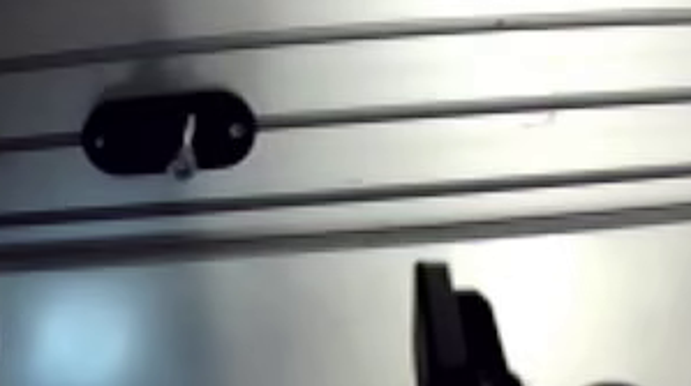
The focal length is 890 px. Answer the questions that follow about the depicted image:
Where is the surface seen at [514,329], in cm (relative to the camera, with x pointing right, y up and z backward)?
(11.0, -8.9, -57.0)

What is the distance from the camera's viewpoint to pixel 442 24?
50.5 centimetres

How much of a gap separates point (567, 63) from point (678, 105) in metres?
0.079

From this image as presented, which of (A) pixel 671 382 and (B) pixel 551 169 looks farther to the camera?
(A) pixel 671 382

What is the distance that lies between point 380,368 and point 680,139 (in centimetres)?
24.4

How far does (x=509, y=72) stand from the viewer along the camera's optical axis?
0.512m

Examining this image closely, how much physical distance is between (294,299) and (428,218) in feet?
0.322

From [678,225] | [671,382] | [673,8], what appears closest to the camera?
[673,8]

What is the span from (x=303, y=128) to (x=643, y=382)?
29.6 centimetres

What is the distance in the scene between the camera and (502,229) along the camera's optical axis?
54.5 cm

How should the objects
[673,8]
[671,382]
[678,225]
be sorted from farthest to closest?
[671,382], [678,225], [673,8]

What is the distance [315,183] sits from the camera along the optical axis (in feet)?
1.759

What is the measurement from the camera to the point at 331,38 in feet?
1.665

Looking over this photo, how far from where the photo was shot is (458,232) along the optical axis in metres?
0.544

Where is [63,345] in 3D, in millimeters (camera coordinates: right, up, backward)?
(-187, -101, -561)

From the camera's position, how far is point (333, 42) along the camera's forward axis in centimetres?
50.5

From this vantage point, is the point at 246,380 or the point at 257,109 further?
the point at 246,380

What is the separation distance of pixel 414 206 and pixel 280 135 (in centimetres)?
9.3

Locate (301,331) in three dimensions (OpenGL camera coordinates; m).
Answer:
(-0.028, -0.089, -0.565)

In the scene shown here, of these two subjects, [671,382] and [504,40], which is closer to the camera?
[504,40]

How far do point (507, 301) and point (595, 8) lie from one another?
0.194 meters

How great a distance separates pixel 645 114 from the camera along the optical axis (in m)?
0.524

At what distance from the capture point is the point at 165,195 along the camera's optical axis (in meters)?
0.537
